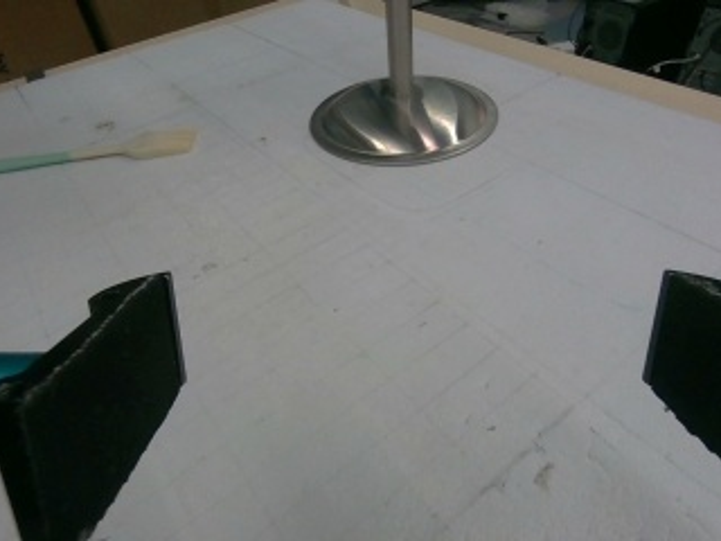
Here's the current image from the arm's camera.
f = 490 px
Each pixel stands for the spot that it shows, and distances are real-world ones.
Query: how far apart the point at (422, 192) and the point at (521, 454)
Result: About 6.9 inches.
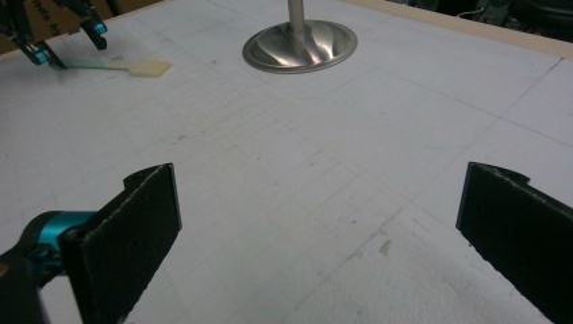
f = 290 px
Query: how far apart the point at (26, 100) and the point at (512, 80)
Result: About 21.3 inches.
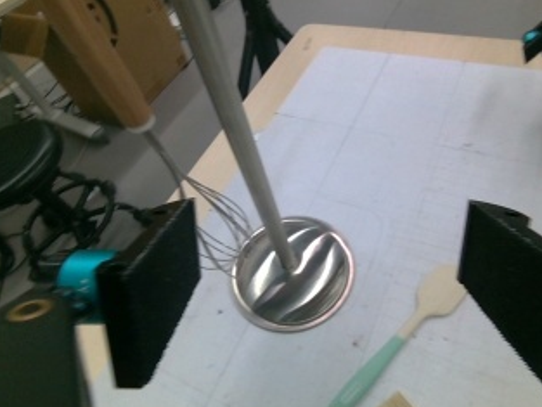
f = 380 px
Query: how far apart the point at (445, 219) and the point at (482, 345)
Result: About 5.8 inches.
